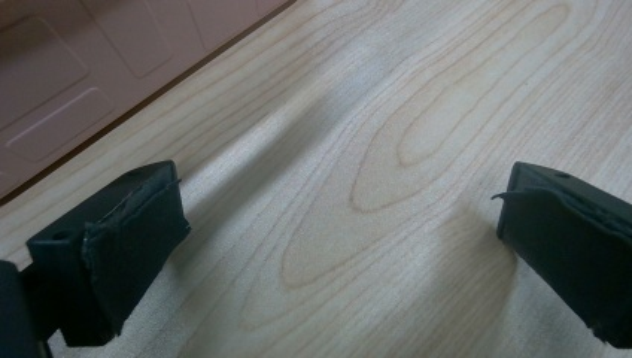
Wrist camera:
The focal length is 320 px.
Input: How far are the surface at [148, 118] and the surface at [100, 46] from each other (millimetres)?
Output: About 30 millimetres.
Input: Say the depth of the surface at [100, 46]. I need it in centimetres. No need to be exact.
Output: About 9 centimetres.
